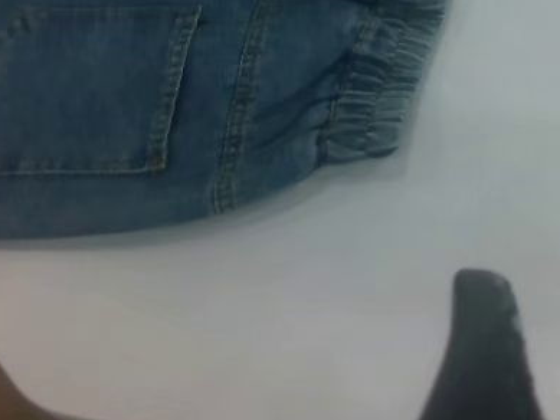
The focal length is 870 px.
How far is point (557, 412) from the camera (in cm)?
39.1
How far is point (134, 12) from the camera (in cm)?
53.0
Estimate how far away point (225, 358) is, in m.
0.415
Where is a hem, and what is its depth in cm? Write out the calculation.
Position in the image: (396, 40)
Edge pixels: (374, 6), (438, 28)
Size in pixels = √((438 - 374)² + (28 - 6)²) = 68 px
Physical size ≈ 4.0 cm
Depth = focal length × physical size / size in pixels = 870 × 4.0 / 68 = 51.2 cm
